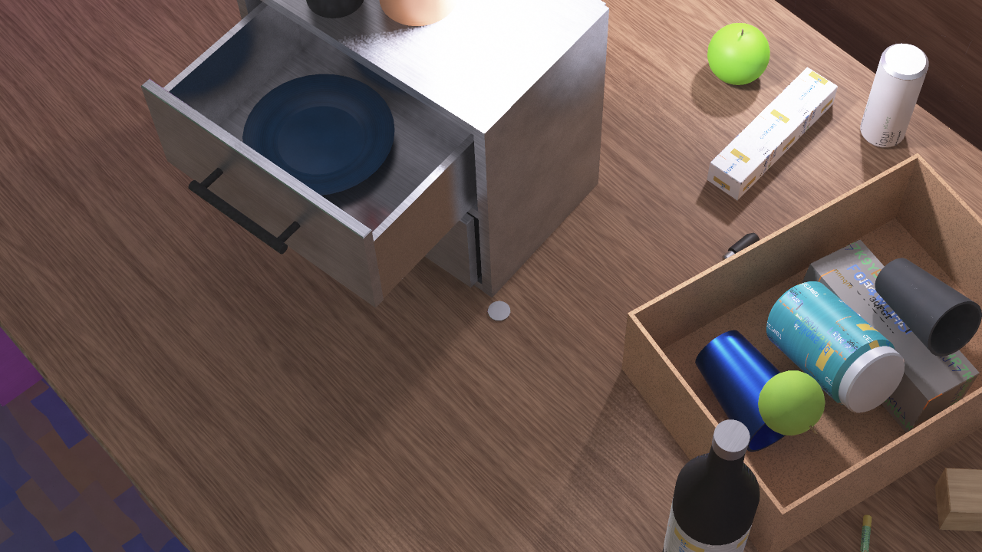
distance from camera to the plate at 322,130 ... 160 centimetres
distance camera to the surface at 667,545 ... 144 centimetres
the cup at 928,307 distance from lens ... 149 centimetres
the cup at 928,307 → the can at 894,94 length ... 31 centimetres
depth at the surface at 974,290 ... 164 centimetres
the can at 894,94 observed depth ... 169 centimetres
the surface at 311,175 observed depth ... 157 centimetres
